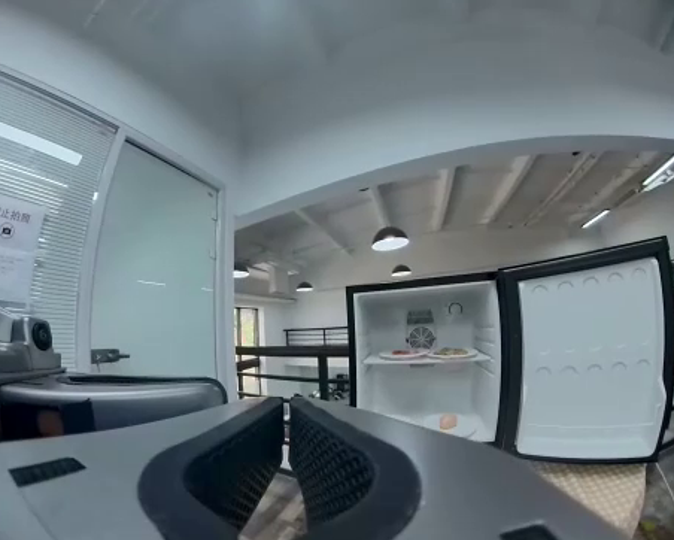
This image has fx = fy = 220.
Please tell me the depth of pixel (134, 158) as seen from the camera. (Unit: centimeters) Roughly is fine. ~103 centimeters
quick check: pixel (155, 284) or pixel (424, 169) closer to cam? pixel (155, 284)
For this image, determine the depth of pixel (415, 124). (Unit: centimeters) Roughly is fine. ~157 centimeters
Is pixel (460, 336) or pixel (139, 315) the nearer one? pixel (460, 336)
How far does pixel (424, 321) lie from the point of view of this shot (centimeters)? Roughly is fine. ~76 centimeters
